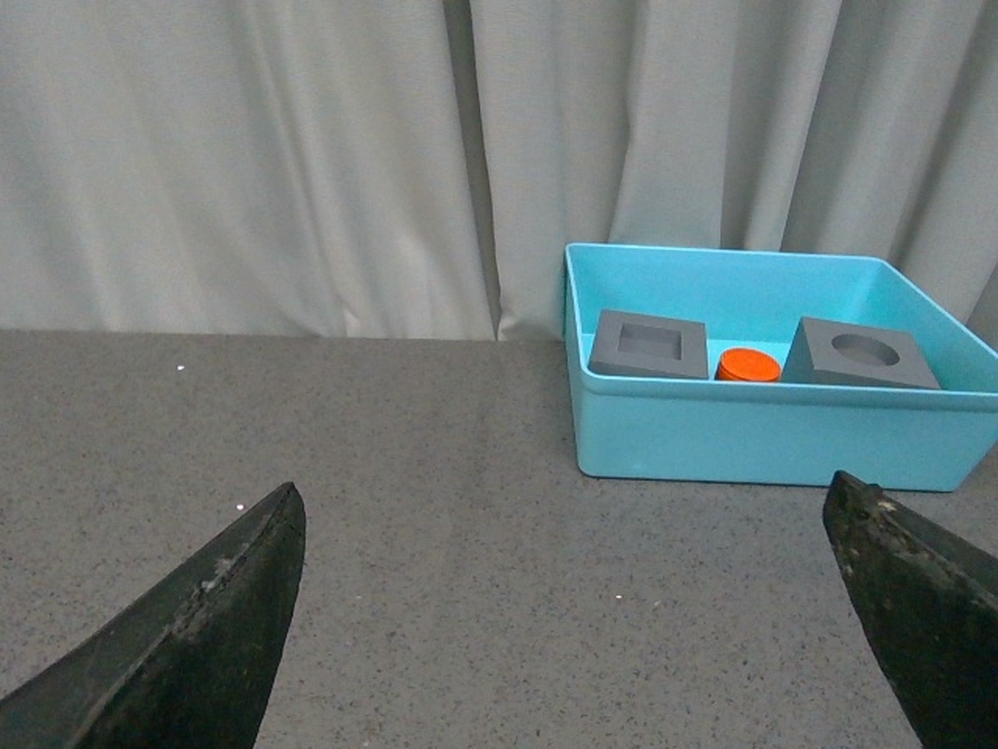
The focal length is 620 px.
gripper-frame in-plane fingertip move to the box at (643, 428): right by 0.10 m, then down by 0.19 m
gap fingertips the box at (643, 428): 0.36 m
